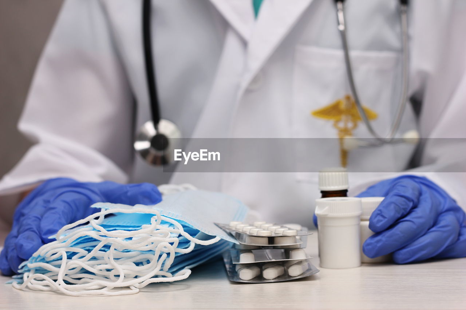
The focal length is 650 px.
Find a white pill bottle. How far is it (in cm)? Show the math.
Pixel: (339, 232)
Opposite edges: (338, 197), (340, 268)
Apparent size = √((340 - 338)² + (268 - 197)²) = 71 px
True size ≈ 5.9 cm
Distance = focal length × true size / apparent size = 650 × 5.9 / 71 = 54.0 cm
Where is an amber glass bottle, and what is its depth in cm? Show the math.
Pixel: (333, 182)
Opposite edges: (326, 169), (341, 196)
Apparent size = √((341 - 326)² + (196 - 169)²) = 31 px
True size ≈ 2.8 cm
Distance = focal length × true size / apparent size = 650 × 2.8 / 31 = 58.7 cm
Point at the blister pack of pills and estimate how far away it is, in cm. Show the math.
Pixel: (267, 252)
Opposite edges: (226, 251), (311, 258)
Apparent size = √((311 - 226)² + (258 - 251)²) = 85 px
True size ≈ 6.8 cm
Distance = focal length × true size / apparent size = 650 × 6.8 / 85 = 52.0 cm
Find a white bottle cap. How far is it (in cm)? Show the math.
Pixel: (338, 206)
Opposite edges: (315, 207), (361, 206)
Apparent size = √((361 - 315)² + (207 - 206)²) = 46 px
True size ≈ 3.8 cm
Distance = focal length × true size / apparent size = 650 × 3.8 / 46 = 53.7 cm
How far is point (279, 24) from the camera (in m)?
0.841
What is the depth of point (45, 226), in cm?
57.3
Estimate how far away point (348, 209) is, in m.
0.545
